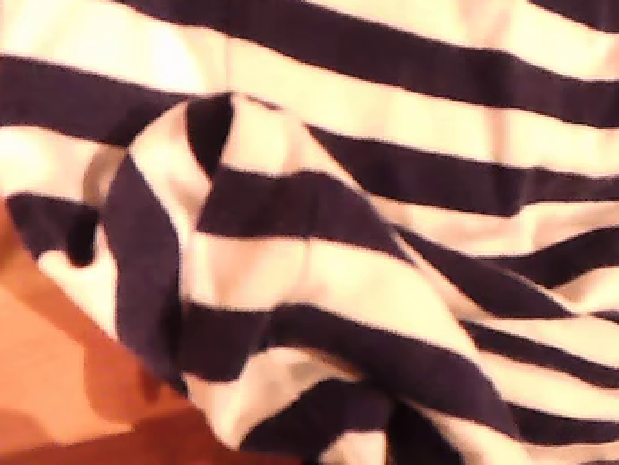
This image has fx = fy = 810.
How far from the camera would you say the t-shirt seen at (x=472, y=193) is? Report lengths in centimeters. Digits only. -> 15.0
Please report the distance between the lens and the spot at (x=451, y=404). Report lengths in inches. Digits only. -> 4.5
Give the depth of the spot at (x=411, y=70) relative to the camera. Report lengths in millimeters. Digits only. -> 146
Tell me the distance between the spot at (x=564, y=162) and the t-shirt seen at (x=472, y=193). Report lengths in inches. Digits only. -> 0.9
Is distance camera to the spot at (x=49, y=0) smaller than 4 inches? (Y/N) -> N
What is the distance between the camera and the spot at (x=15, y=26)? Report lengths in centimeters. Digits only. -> 11.9
